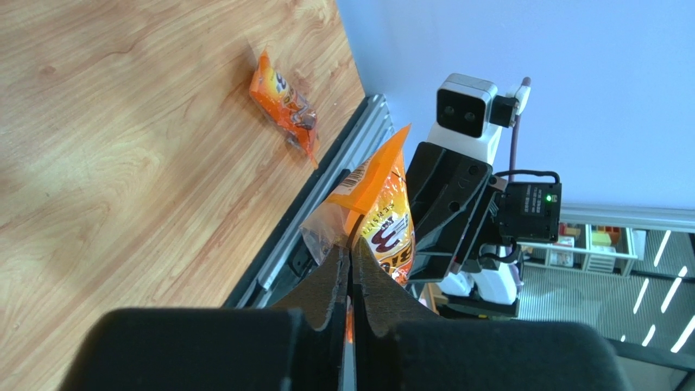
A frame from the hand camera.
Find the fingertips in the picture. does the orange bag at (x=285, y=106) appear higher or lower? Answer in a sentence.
The orange bag at (x=285, y=106) is higher in the picture.

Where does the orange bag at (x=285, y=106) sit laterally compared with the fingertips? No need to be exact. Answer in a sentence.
Taken left-right from the claw, the orange bag at (x=285, y=106) is located 3in to the left.

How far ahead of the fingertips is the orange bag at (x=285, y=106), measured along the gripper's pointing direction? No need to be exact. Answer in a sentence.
Only counting the approach direction, the orange bag at (x=285, y=106) is forward of the fingertip plane by 10in.

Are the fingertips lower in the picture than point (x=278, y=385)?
No.

